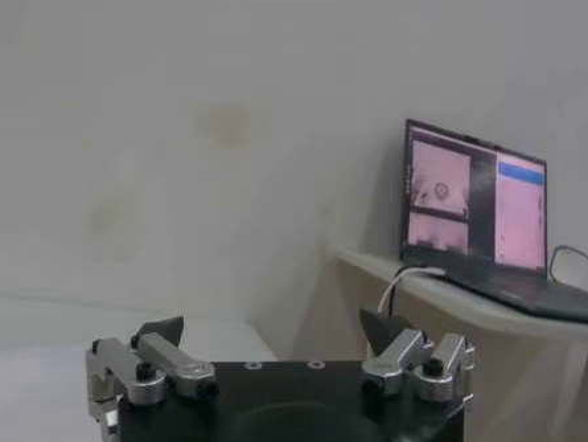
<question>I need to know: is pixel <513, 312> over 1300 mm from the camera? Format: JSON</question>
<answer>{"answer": false}</answer>
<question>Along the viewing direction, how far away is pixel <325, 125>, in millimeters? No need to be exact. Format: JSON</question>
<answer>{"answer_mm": 778}</answer>
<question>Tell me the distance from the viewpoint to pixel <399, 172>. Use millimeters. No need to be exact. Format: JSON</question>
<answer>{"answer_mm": 853}</answer>
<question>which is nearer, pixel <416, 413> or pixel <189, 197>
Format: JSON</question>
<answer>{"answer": "pixel <416, 413>"}</answer>
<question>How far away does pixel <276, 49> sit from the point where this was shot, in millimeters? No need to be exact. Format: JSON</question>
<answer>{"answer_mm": 725}</answer>
